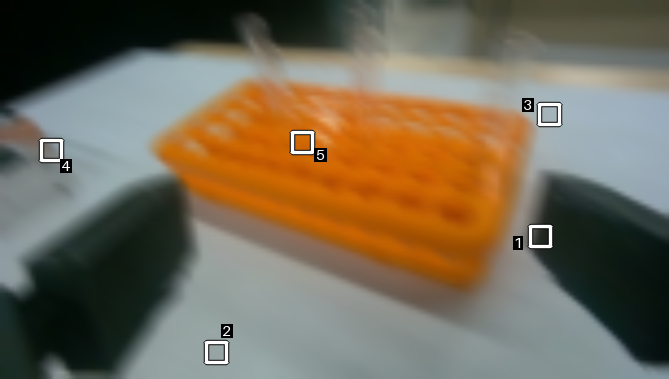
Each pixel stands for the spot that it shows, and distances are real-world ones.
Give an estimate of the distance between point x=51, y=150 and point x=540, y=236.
They're about 35.9 centimeters apart.
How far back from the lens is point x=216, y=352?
Its depth is about 17.8 centimeters.
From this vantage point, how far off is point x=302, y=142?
Depth: 23.5 centimeters.
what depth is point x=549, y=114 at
I'd estimate 30.7 centimeters.
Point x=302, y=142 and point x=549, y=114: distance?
It's about 23.1 centimeters.
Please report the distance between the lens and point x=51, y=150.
Estimated at 28.9 centimeters.
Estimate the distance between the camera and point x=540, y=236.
Close to 7.9 centimeters.
